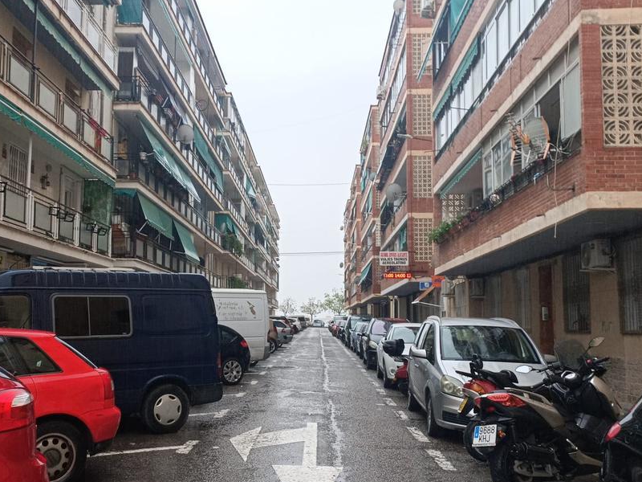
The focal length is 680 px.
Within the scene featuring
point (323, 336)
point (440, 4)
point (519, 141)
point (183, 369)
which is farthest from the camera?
point (323, 336)

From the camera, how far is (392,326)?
1784 cm

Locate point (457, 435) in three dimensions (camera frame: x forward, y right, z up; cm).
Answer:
(938, 185, -266)

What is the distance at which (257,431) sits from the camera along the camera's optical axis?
9226 mm

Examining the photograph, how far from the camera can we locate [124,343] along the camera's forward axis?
8620 mm

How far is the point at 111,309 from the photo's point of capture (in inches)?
340

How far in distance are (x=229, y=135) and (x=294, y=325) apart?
15.5 m

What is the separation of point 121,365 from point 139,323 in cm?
59

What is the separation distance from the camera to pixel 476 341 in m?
9.72

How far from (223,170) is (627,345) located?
38.4m

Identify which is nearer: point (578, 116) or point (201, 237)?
point (578, 116)

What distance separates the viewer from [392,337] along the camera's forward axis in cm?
1691

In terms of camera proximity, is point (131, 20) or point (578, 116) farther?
point (131, 20)

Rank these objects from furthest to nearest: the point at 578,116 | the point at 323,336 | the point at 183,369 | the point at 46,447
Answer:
1. the point at 323,336
2. the point at 578,116
3. the point at 183,369
4. the point at 46,447

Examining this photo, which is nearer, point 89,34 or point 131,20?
point 89,34

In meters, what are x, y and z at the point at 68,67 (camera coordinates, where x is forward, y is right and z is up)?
(19.47, -7.43, 5.12)

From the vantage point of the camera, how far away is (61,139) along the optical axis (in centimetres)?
1740

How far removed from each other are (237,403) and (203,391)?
319 centimetres

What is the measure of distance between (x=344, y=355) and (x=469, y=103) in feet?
42.8

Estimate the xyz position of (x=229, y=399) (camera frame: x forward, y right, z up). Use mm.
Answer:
(12892, -1759, -3059)

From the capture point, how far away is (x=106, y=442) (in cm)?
634

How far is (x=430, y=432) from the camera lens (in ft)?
30.2

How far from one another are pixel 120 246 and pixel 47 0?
9705 millimetres
